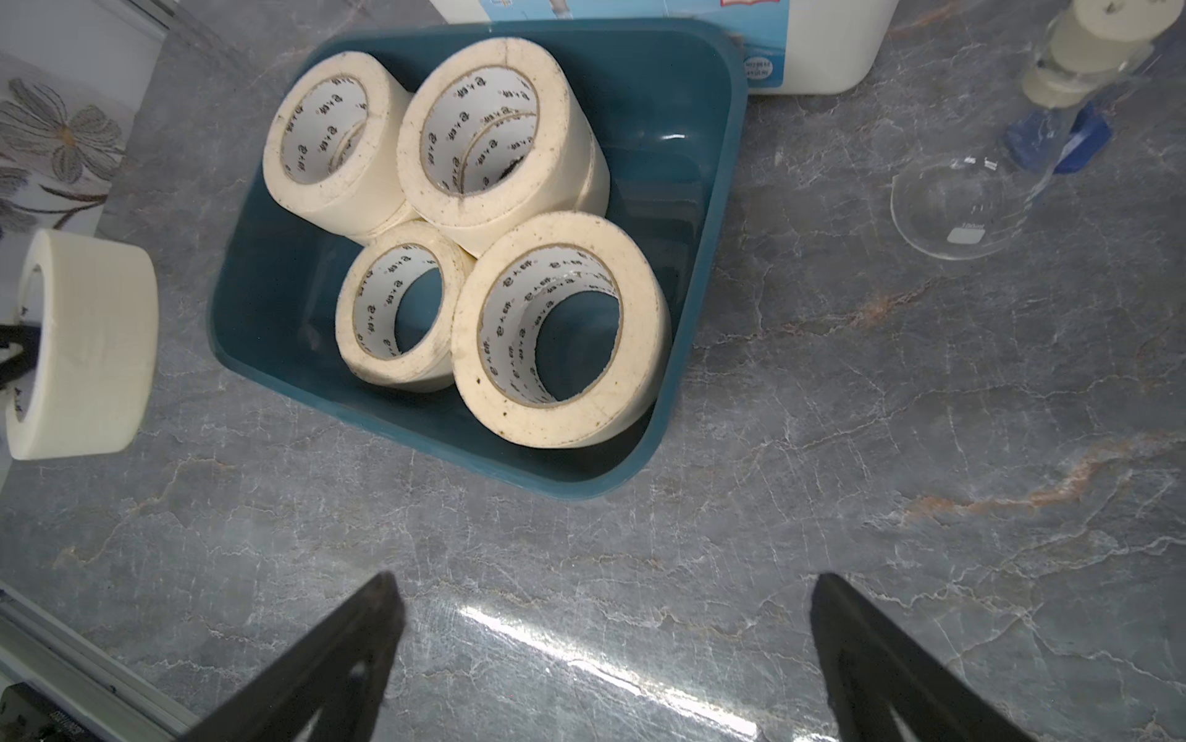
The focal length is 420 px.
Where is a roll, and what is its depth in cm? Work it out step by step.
Position in the image: (566, 253)
Edge pixels: (561, 212), (561, 447)
Span in the image = 447 - 212 = 235 px
True span ≈ 11.3 cm
Depth = focal length * true span / span in the image = 420 * 11.3 / 235 = 20.2 cm
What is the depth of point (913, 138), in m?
0.243
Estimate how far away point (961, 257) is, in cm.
22.2
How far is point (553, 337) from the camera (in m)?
0.294
